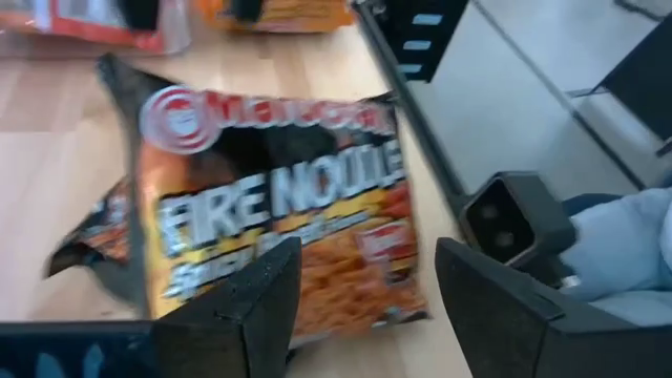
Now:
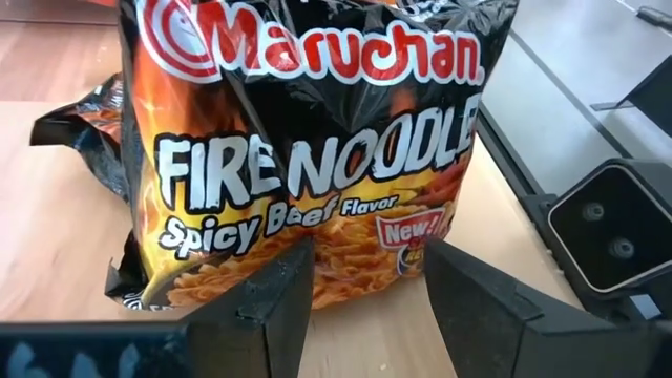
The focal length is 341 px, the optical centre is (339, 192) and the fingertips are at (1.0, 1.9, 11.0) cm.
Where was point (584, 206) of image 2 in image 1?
[485, 208]
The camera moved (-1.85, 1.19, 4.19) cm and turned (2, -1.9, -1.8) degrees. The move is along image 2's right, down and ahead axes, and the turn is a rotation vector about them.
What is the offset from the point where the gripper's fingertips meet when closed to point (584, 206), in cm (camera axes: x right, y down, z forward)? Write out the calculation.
In image 1: (485, 208)
Lens distortion: small
With the camera's turn undone = (485, 208) rotated by (-2, 1.9, 1.8) degrees = (498, 225)
Parallax in x = 498 - 584 = -86 px
Pixels from centre = 498 - 339 = 159 px
Depth = (focal length · move right - pixels from centre · move ahead) / parallax = (341 · (-1.85) - 159 · 4.19) / (-86) = (-630.85 - 666.21) / (-86) = -1297.06 / (-86) = 15.1 cm
Right of the camera ≈ 11.0 cm
Down from the camera ≈ 0.6 cm
Offset = (right, down, depth) - fingertips = (11.0, 0.6, 15.1) - (1.0, 1.9, 11.0) = (10.0, -1.3, 4.1) cm
Is that point where the fingertips would close? no
